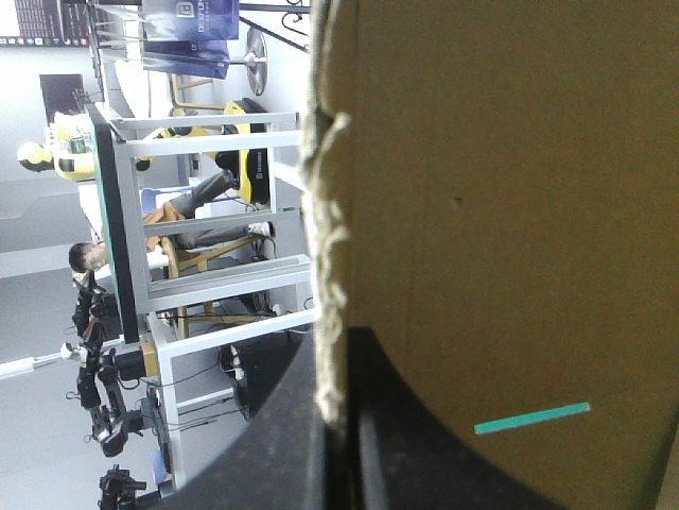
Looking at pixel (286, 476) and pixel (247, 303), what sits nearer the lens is pixel (286, 476).
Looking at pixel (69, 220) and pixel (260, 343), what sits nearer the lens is pixel (260, 343).
